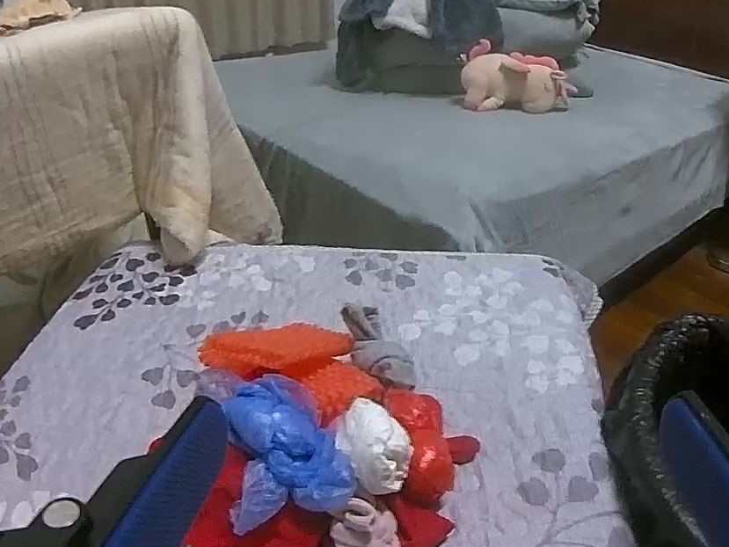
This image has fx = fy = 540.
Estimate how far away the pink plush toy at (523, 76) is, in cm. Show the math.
Actual span ≈ 28.6 cm
Edges: (461, 74), (567, 79)
Span in pixels = √((567 - 461)² + (79 - 74)²) = 106 px
Distance = focal length × actual span / span in pixels = 540 × 28.6 / 106 = 145.7 cm
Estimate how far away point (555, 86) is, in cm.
138.4
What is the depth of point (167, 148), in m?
0.589
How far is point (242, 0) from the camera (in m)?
2.384
